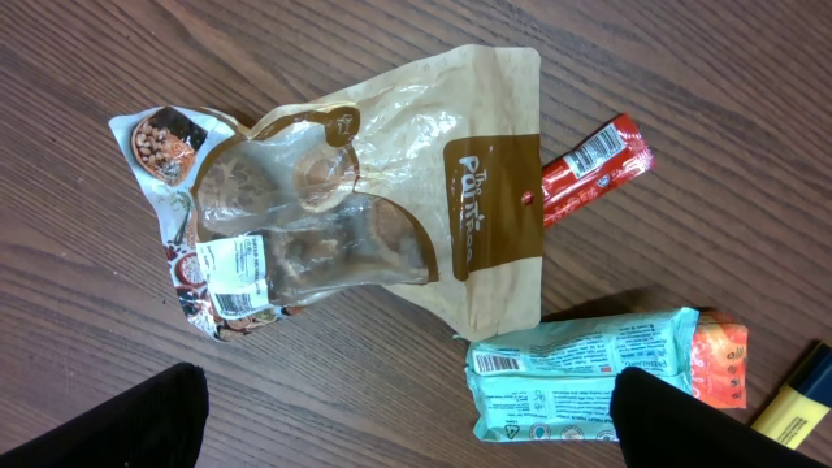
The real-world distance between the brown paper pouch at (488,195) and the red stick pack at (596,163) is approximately 68 millimeters.
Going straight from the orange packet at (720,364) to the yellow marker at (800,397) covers 75 millimeters.
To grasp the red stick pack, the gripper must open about 31 millimeters.
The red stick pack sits 231 millimeters from the camera.
